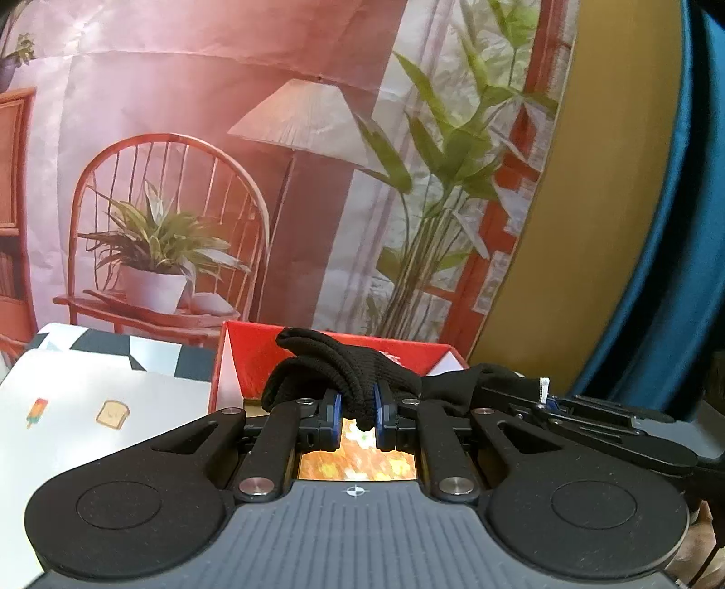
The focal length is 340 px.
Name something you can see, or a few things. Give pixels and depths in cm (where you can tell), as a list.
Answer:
- open red cardboard box [408, 358]
- black knitted glove [345, 372]: 14.0 cm
- ice lolly [37, 411]

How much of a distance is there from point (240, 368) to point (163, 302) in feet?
1.03

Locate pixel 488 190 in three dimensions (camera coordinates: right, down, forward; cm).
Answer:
(26.8, -23.0, 62.5)

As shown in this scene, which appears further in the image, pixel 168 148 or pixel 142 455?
pixel 168 148

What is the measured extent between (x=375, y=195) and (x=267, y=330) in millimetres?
336

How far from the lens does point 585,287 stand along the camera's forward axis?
2.140 feet

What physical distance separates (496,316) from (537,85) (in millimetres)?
545

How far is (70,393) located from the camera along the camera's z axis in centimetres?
32.4

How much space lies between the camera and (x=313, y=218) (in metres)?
0.59

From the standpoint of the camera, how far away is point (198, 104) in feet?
1.47

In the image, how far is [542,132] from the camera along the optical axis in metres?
0.58

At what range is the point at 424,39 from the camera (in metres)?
0.46

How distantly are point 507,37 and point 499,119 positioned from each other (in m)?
0.19

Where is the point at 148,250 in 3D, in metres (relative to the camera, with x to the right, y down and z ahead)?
(-0.386, -0.099, 0.543)

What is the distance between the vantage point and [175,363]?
464 mm

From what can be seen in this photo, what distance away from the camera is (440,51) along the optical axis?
1.563 feet

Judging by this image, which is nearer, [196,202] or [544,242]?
[196,202]

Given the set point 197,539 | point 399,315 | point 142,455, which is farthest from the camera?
point 399,315
